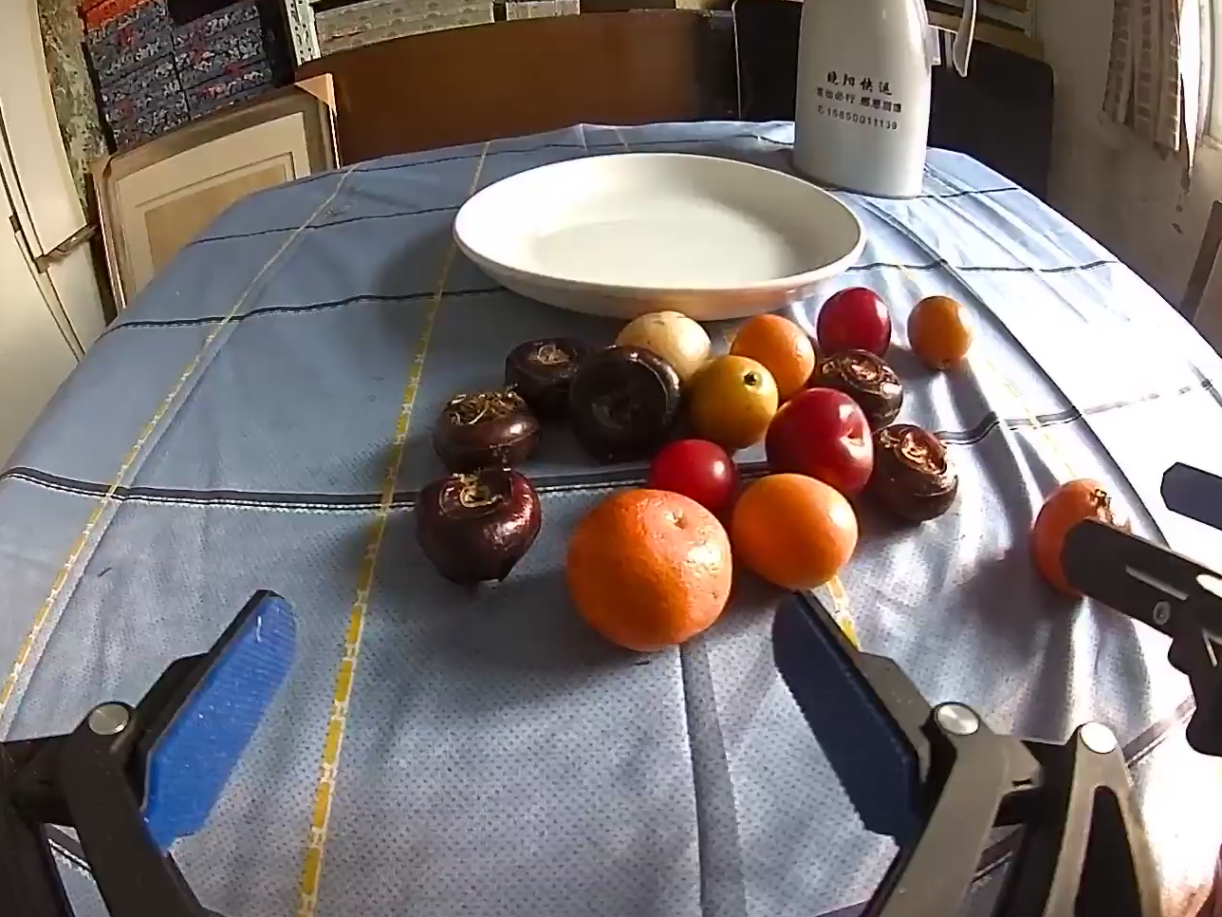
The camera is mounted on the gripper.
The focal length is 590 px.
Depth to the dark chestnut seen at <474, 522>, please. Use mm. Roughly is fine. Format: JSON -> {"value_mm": 184}
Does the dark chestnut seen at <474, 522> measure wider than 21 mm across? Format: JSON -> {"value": true}
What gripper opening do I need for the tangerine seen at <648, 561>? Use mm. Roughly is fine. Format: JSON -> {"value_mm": 45}
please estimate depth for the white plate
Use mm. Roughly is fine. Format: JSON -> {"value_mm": 377}
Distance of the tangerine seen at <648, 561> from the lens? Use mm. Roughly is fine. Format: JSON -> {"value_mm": 145}
